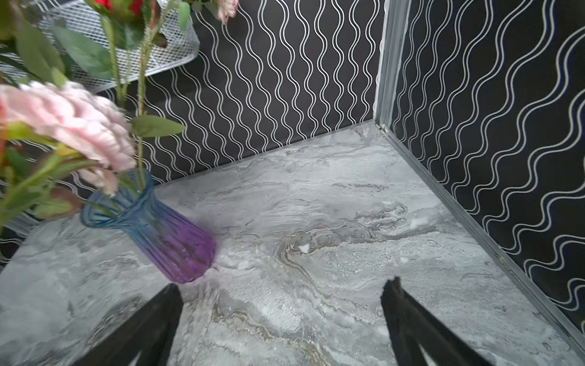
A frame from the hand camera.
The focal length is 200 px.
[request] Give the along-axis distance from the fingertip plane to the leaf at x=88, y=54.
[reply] Moving straight along its axis, the tool tip reaches the level of the leaf at x=88, y=54 after 15.5 cm.
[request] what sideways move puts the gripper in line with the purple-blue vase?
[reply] Relative to the jaws, the side-to-side position of the purple-blue vase is 19.9 cm left.
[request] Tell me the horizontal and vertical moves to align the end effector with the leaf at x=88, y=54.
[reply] The in-plane displacement between the gripper axis and the leaf at x=88, y=54 amounts to 18.4 cm left and 10.1 cm up.
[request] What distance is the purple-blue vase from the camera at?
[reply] The distance between the lens and the purple-blue vase is 37.1 cm.
